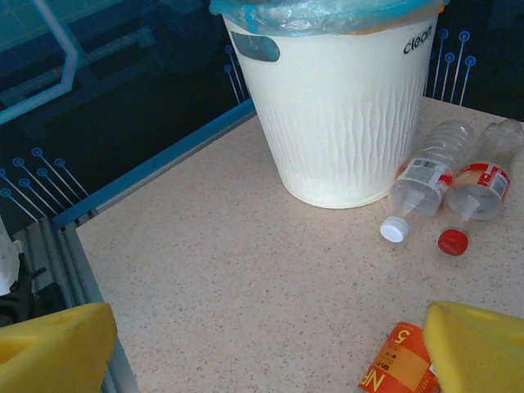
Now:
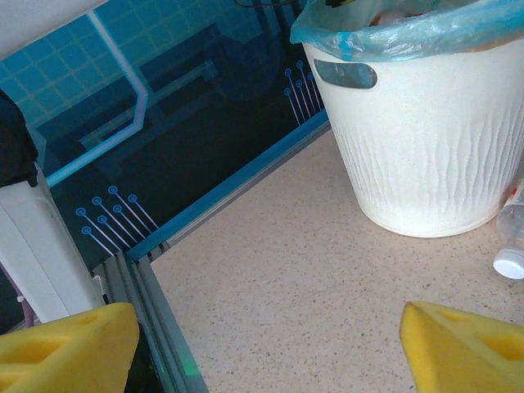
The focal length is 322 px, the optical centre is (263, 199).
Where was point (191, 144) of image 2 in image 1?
[126, 112]
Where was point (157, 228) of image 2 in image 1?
[87, 196]
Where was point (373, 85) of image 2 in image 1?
[278, 59]
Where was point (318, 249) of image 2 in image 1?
[238, 217]
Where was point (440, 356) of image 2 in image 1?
on the gripper
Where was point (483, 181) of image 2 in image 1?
[378, 157]
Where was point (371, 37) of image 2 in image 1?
[270, 11]
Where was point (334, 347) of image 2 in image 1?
[240, 302]
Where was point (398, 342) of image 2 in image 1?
[296, 296]
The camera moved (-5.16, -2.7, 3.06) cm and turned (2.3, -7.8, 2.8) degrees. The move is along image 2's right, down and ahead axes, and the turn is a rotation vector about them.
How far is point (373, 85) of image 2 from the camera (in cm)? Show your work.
Match in image 1: (278, 59)
Lens distortion: small
Without the rotation = (278, 59) rotated by (-2.3, 7.8, -2.8) degrees = (315, 71)
Shift in x = 315 - 373 = -58 px
Pixels from centre = 315 - 263 = 52 px
Depth = (focal length × move right - pixels from centre × move ahead) / shift = (322 × (-5.16) - 52 × 3.06) / (-58) = (-1661.52 - 159.12) / (-58) = -1820.64 / (-58) = 31.4 cm
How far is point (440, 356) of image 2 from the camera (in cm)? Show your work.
Match in image 1: it moves with the camera, so can't triangulate
Depth ≈ 7.4 cm
